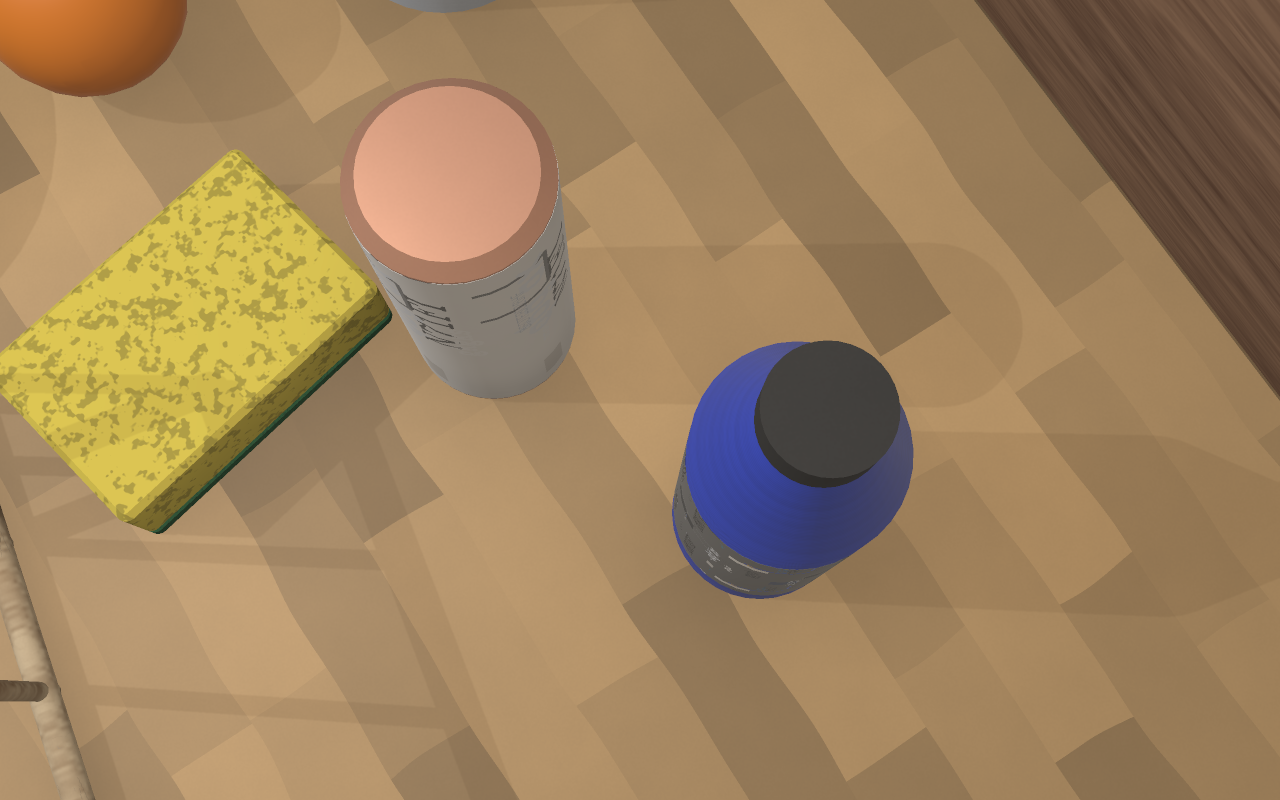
Of the two, the bottle at (790, 467) and the sponge at (191, 344), which is closest to the camera? The closer one is the bottle.
What distance separates the point at (958, 541) from the camera? Roughly 44.9 centimetres.
Guess how far the can at (465, 231) is from the lens. Around 32.9 centimetres.
Give the depth of the point at (401, 131) relative to the camera. It's about 33.4 centimetres away.
